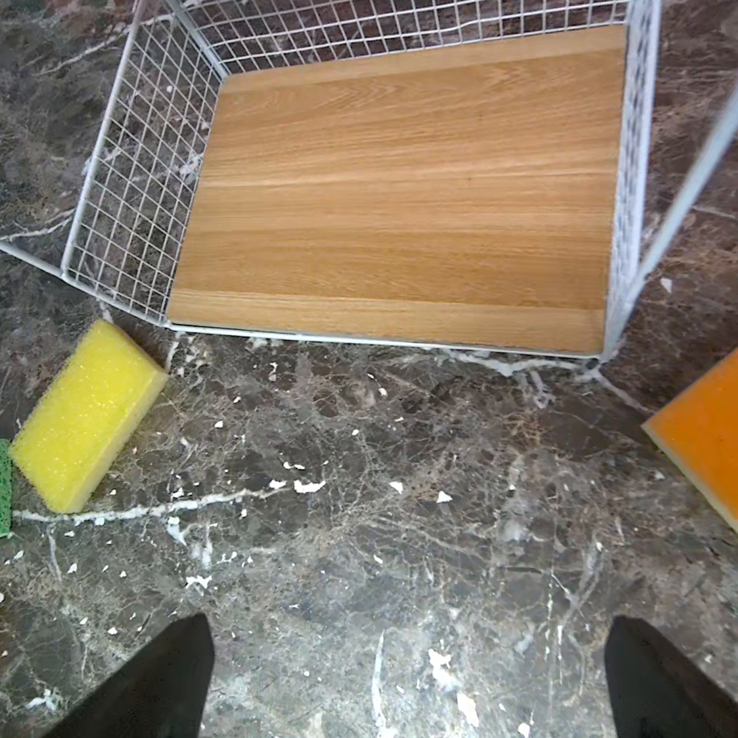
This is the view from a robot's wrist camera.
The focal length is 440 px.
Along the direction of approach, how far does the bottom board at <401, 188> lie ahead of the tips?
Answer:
Approx. 24.7 centimetres
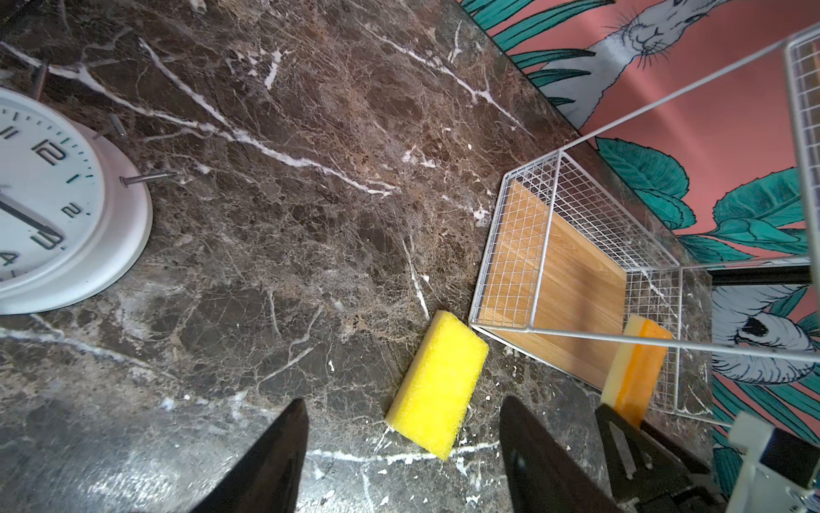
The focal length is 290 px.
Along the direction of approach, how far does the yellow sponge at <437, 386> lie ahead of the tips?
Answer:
Approx. 13.5 centimetres
